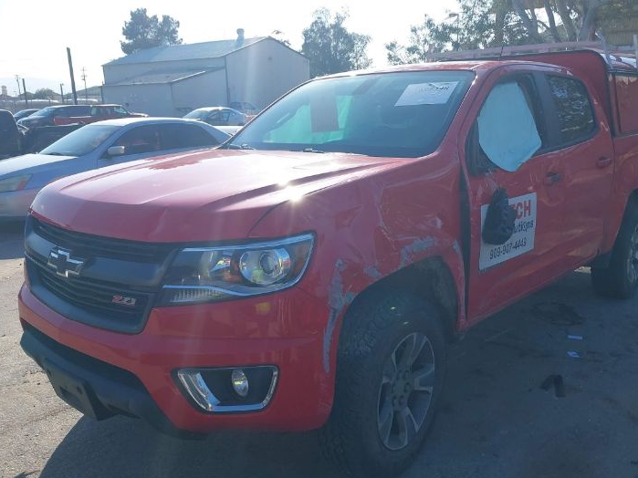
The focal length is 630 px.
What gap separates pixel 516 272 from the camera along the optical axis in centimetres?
371

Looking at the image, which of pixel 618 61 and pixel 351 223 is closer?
pixel 351 223

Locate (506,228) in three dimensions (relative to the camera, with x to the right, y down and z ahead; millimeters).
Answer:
(1001, -56, 3332)

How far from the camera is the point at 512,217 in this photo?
3388 mm

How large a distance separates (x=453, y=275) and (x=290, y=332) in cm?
110

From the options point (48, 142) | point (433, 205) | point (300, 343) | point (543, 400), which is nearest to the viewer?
point (300, 343)

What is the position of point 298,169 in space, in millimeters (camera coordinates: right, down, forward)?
(-96, -337, 3025)

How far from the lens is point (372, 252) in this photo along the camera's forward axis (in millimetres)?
2634

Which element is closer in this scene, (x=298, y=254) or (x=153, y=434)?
(x=298, y=254)

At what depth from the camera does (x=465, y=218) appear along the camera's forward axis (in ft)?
10.5

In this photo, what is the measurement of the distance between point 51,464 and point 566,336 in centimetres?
366

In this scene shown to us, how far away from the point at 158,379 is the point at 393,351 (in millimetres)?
1020

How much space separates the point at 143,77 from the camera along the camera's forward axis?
44.0 meters

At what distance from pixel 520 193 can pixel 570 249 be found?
1002 mm

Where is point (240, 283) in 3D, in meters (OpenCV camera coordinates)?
(-0.30, 0.17, 2.37)

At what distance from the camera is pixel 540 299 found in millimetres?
5673

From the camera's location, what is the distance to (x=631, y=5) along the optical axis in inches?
831

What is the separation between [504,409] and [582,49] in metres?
3.04

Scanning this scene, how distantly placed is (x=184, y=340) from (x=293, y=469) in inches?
44.0

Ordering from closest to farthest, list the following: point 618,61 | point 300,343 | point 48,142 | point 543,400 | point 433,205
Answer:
point 300,343 → point 433,205 → point 543,400 → point 618,61 → point 48,142

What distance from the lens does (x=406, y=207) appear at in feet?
9.37

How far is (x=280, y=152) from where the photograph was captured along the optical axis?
146 inches
